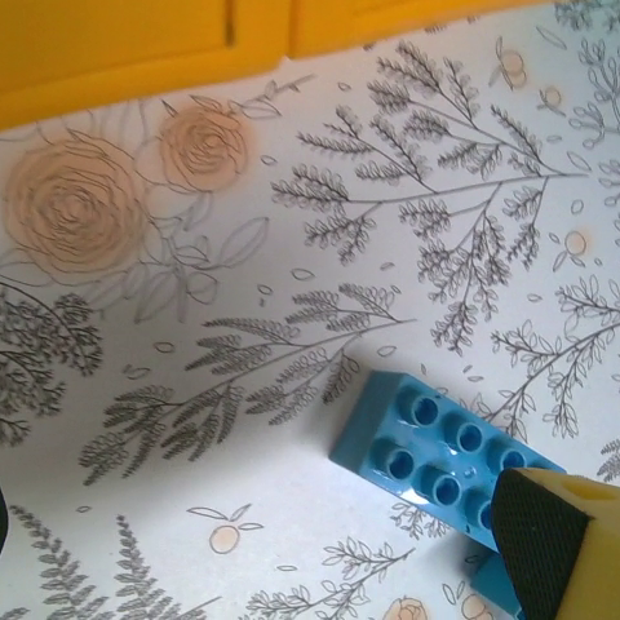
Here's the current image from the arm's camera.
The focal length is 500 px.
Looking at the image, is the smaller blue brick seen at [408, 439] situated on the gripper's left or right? Right.
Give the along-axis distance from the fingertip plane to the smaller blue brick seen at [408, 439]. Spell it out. Four centimetres.
